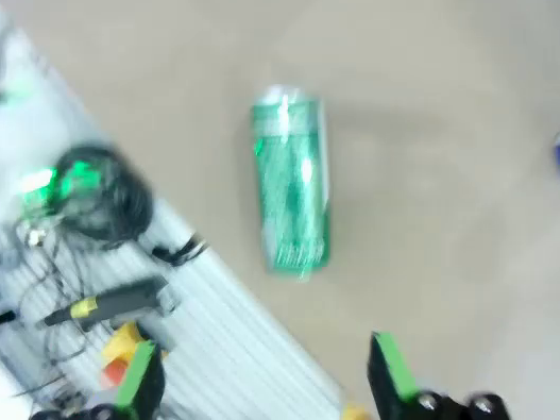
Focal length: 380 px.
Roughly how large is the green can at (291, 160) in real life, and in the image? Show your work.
Actual size ≈ 14.0 cm
Edge pixels: (285, 87), (301, 274)
Size in pixels = √((301 - 285)² + (274 - 87)²) = 188 px
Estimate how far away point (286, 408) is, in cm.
50.9
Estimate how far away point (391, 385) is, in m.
0.10
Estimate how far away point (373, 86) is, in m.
0.26
